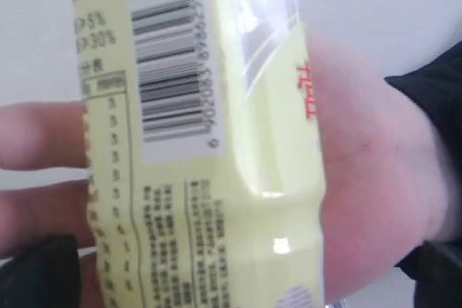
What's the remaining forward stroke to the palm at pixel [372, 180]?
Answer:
16 mm
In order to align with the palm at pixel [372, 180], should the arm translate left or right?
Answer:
right
